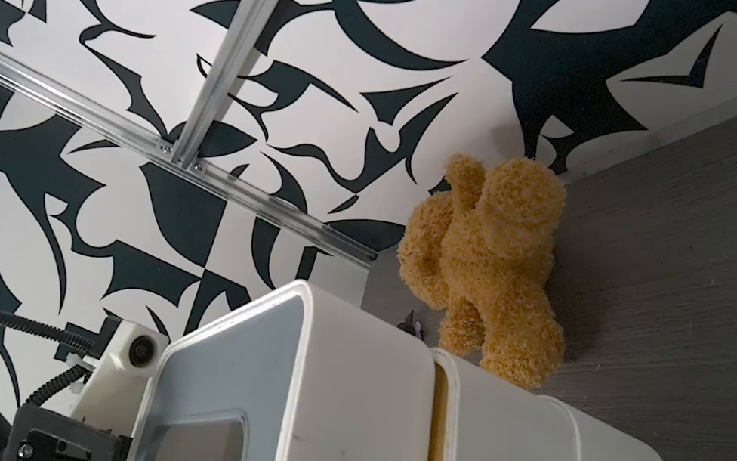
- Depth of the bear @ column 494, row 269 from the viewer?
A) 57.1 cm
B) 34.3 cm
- A
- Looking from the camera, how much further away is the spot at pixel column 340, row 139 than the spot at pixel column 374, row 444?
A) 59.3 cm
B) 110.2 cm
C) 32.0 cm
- A
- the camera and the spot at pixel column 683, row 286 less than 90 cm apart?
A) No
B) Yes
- B
